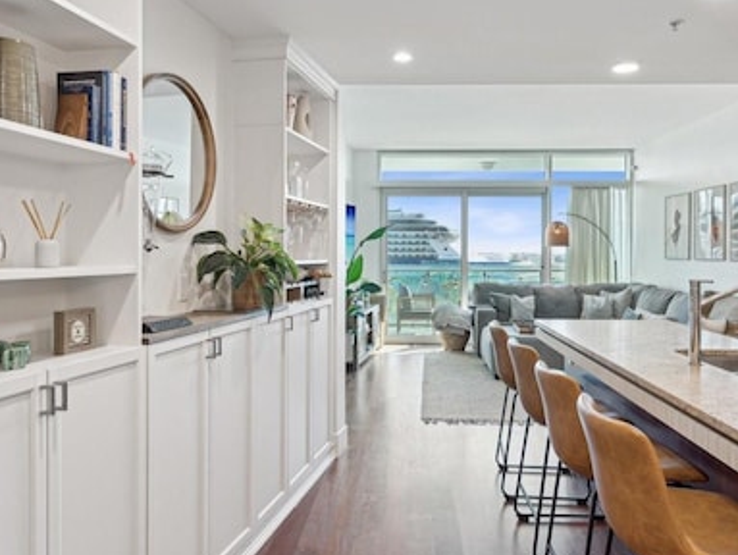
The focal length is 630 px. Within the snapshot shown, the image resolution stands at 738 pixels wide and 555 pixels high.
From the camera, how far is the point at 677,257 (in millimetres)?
6808

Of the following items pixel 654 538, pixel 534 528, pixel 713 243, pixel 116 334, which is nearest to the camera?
pixel 654 538

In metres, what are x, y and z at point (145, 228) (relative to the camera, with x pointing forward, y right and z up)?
(2.52, -0.88, 0.20)

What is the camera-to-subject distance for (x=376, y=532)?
2.95 meters

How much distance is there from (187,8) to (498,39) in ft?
5.10

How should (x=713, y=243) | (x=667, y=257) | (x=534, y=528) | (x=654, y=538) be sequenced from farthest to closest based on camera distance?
1. (x=667, y=257)
2. (x=713, y=243)
3. (x=534, y=528)
4. (x=654, y=538)

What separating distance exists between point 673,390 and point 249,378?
5.56 feet

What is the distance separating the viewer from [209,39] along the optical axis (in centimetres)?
307

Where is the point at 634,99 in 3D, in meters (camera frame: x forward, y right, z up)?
(5.59, 2.44, 1.64)

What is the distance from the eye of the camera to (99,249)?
1.99 meters

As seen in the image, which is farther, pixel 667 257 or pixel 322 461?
pixel 667 257

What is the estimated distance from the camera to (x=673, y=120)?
6.49 metres

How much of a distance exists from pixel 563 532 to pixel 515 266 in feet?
19.6

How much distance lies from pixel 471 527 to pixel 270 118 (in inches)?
88.9

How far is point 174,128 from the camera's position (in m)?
2.71

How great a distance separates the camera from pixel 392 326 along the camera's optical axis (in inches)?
351

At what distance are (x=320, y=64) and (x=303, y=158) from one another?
0.60m

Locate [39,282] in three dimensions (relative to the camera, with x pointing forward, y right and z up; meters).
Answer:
(1.93, -0.98, -0.01)

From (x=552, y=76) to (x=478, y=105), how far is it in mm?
1964

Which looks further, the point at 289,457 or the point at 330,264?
the point at 330,264

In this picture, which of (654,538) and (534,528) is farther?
(534,528)

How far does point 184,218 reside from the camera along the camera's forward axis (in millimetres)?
2797

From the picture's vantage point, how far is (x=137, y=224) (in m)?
1.99
